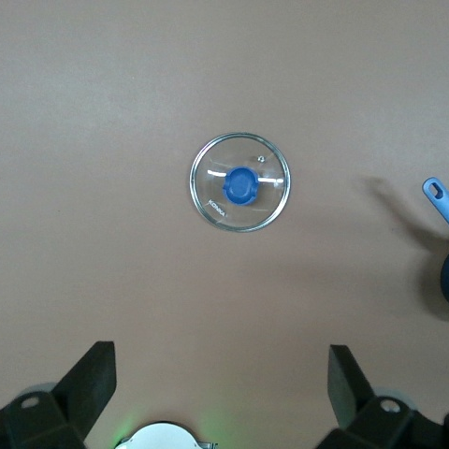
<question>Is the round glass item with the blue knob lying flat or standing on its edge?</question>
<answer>Lying flat</answer>
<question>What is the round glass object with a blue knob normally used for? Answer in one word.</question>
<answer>Covering</answer>
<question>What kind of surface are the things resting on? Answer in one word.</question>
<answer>Tabletop</answer>
<question>Estimate the distance between the camera and the lid at <240, 182>. A rough figure will do.</question>
<answer>57 cm</answer>
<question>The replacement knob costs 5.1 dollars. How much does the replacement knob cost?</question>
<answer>The replacement knob costs 5.1 dollars.</answer>
